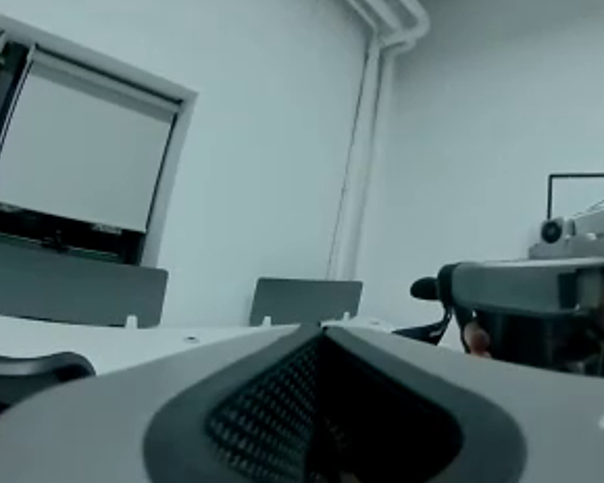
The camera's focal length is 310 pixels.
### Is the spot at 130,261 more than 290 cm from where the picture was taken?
No

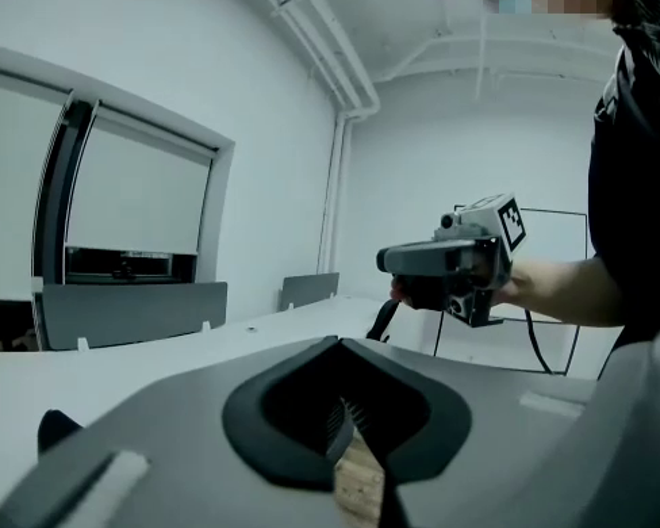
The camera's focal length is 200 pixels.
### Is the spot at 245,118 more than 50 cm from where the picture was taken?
Yes

